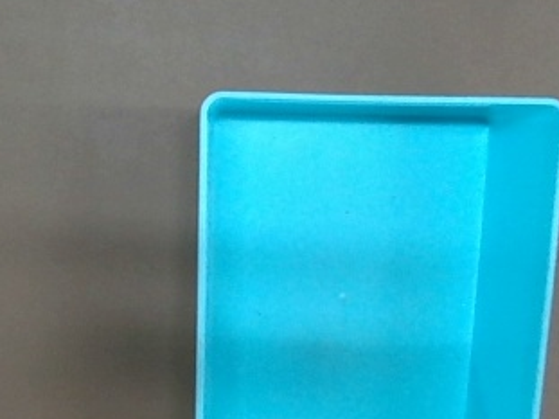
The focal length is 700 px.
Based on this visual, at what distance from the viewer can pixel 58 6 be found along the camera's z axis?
525mm

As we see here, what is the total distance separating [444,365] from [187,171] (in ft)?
0.879

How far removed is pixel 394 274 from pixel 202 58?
232 millimetres

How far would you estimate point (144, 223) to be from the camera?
55.1 centimetres

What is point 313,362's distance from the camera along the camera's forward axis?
1.903 feet

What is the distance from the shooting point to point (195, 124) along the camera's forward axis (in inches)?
21.58

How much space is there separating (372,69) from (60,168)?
258 mm

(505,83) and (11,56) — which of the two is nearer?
(11,56)

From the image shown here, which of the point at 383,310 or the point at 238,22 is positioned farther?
the point at 383,310

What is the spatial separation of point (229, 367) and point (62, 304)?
147 mm

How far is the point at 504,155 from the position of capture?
1.816 ft

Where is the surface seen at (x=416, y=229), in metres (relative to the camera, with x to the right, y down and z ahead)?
(0.109, 0.017, 0.577)

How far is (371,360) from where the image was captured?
23.03 inches

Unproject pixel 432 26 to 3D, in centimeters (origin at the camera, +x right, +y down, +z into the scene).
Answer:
(11.7, -14.2, 56.2)

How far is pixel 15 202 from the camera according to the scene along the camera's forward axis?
53.7cm

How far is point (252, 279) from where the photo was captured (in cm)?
56.6

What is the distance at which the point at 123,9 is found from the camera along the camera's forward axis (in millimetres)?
531

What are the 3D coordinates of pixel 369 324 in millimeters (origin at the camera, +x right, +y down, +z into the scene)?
(73, 96, 582)

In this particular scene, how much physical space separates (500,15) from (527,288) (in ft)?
0.704

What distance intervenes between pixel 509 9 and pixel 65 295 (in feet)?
1.370
